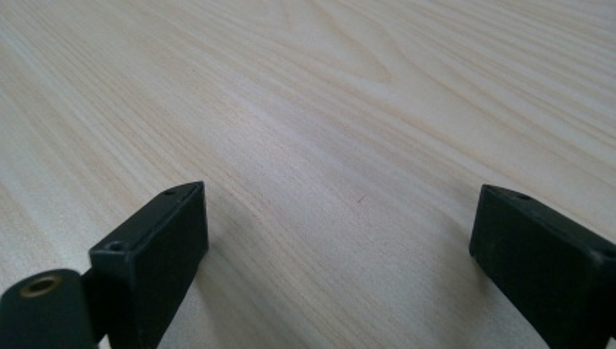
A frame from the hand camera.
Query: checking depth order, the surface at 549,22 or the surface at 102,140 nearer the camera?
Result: The surface at 102,140
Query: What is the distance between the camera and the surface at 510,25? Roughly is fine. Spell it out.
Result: One hundred fifty-three millimetres
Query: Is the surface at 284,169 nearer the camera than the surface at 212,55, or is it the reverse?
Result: The surface at 284,169
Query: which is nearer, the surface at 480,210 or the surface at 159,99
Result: The surface at 480,210
